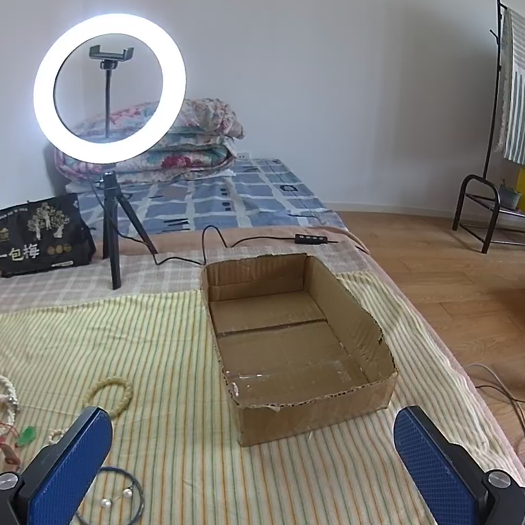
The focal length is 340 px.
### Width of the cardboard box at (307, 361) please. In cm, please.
About 18.9 centimeters across.

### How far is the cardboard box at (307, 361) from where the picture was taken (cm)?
Close to 39.5 centimeters.

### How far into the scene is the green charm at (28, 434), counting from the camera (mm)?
It's 291 millimeters away.

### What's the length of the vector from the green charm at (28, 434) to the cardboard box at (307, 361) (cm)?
Best guess: 33.7 centimeters.

